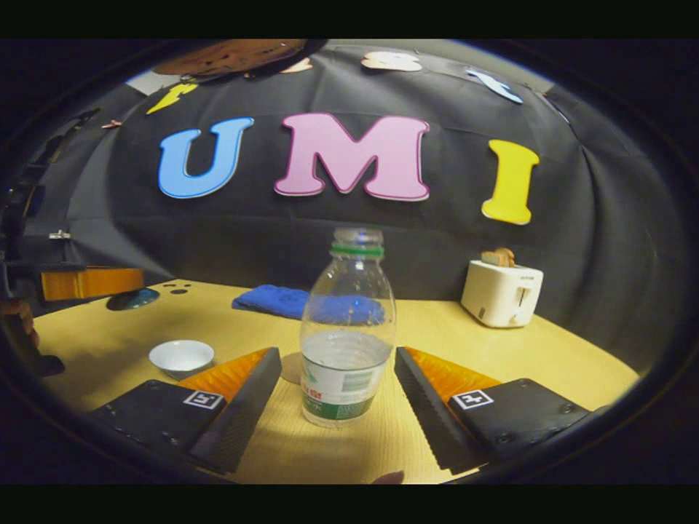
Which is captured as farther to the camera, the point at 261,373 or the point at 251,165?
the point at 251,165

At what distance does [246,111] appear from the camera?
0.511 metres

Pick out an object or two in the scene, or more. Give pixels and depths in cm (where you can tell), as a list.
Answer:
- table [453,342]
- cup [181,358]
- bottle [346,342]: 14.6 cm

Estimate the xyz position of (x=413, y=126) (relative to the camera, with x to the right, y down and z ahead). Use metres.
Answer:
(0.190, -0.446, 0.550)

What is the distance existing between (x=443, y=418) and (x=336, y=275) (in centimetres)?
11.8

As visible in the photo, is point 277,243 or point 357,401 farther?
point 277,243

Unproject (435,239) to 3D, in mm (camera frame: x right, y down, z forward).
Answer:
(255, -77, 648)

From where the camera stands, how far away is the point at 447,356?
0.370m

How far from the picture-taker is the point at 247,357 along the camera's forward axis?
0.122 meters

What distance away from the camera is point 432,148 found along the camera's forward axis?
57.0cm

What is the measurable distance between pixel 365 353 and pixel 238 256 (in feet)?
2.009

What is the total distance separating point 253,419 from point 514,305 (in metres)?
0.618

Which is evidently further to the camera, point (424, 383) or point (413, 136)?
point (413, 136)

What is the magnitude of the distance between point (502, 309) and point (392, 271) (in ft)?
1.124

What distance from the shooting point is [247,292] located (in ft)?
2.217

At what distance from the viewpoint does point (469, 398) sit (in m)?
0.069

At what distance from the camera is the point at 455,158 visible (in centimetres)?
57.5

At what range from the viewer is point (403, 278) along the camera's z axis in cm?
68.3
